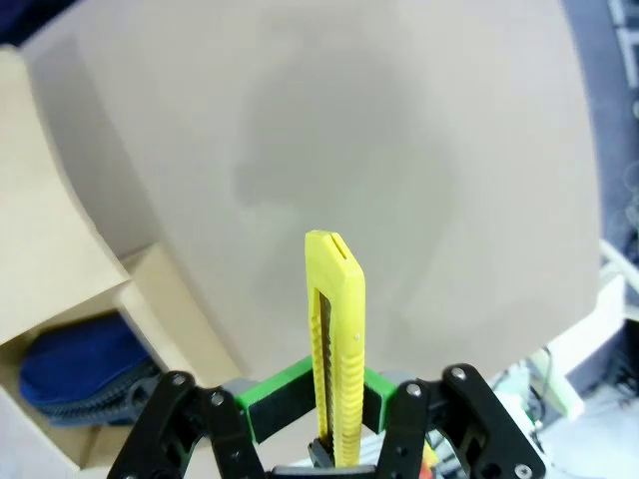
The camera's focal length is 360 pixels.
**Question:** the knife at (x=336, y=339) vs the surface at (x=240, y=334), which is further away
**Answer:** the surface at (x=240, y=334)

**Question:** What's the range from the camera to the surface at (x=547, y=133)?
**Answer:** around 33.3 centimetres

**Question:** how far is the surface at (x=547, y=133) from the knife at (x=336, y=339) in real life
**Answer:** around 37.7 centimetres

